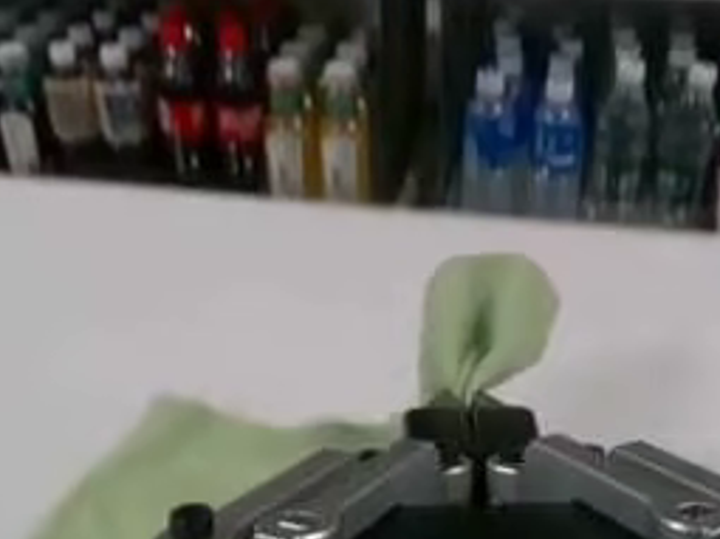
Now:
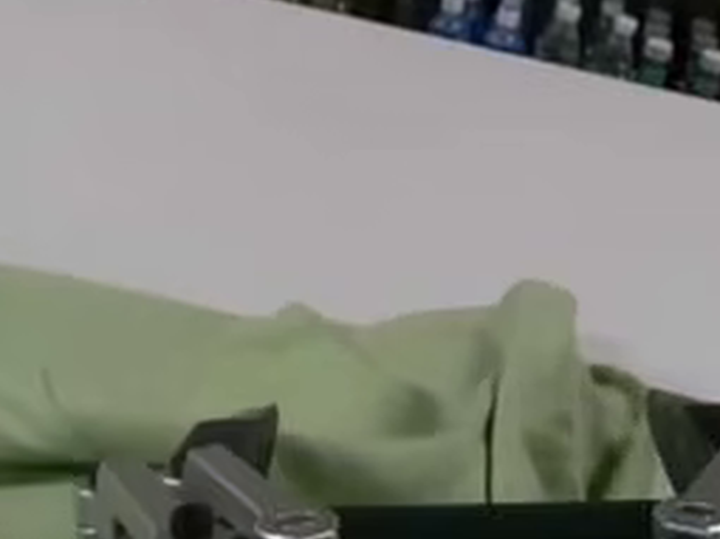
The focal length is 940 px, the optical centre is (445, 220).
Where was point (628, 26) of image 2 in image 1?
[705, 77]
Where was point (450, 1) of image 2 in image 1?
[487, 80]
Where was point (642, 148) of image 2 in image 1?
out of view
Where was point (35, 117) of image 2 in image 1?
out of view
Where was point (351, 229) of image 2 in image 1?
out of view
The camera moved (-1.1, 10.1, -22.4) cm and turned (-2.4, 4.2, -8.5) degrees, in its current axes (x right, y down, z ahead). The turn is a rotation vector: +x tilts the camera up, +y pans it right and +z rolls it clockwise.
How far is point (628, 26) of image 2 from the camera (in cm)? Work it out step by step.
Same point in image 1: (705, 77)
Lens distortion: small
Without the rotation = (705, 77) rotated by (2.4, -4.2, 8.5) degrees = (655, 74)
Parallax in y = 74 - 26 = 48 px
Pixels from centre = 74 - 220 = -146 px
Depth = (focal length * move down - pixels from centre * move ahead) / parallax = (940 * 10.1 - (-146) * (-22.4)) / 48 = (9494 - 3270.4) / 48 = 6223.6 / 48 = 129.7 cm
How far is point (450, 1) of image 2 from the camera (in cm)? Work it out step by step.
Same point in image 1: (487, 80)
Lens distortion: small
Without the rotation = (487, 80) rotated by (2.4, -4.2, 8.5) degrees = (442, 43)
Parallax in y = 43 - 1 = 42 px
Pixels from centre = 43 - 220 = -177 px
Depth = (focal length * move down - pixels from centre * move ahead) / parallax = (940 * 10.1 - (-177) * (-22.4)) / 42 = (9494 - 3964.8) / 42 = 5529.2 / 42 = 131.6 cm
